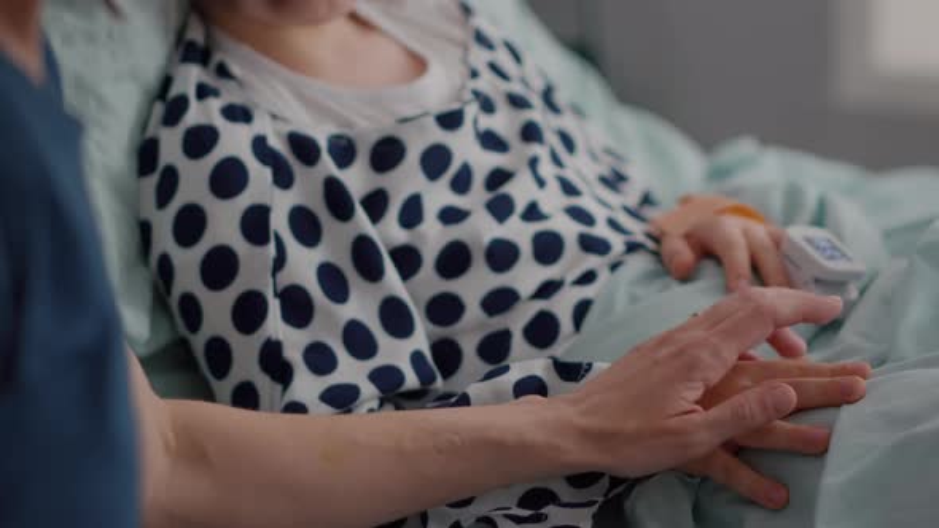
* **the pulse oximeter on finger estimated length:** 55 mm
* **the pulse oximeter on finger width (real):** 36 mm
